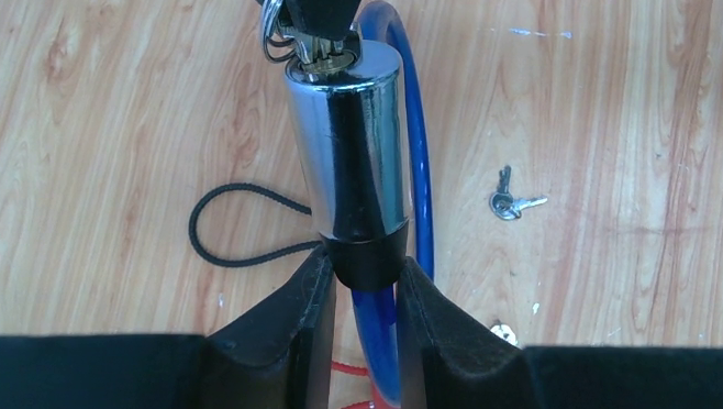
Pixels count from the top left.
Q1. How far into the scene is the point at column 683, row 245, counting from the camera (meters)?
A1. It's roughly 0.293 meters from the lens.

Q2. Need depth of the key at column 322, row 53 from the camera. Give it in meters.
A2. 0.088 meters or so.

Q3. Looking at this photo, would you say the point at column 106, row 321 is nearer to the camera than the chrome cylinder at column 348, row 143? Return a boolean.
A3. false

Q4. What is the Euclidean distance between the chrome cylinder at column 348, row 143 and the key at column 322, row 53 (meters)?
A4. I get 0.017 meters.

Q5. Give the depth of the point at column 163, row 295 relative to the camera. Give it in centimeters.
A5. Somewhere near 35.5 centimeters.

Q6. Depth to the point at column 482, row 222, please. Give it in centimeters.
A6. I'd estimate 31.9 centimeters.

